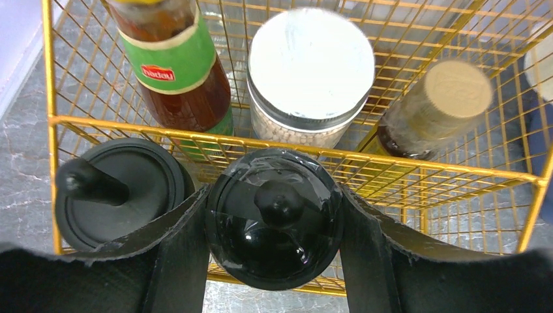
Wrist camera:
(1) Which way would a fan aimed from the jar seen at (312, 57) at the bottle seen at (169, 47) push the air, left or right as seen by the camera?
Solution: left
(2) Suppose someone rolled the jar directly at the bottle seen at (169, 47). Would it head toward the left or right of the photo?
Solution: left
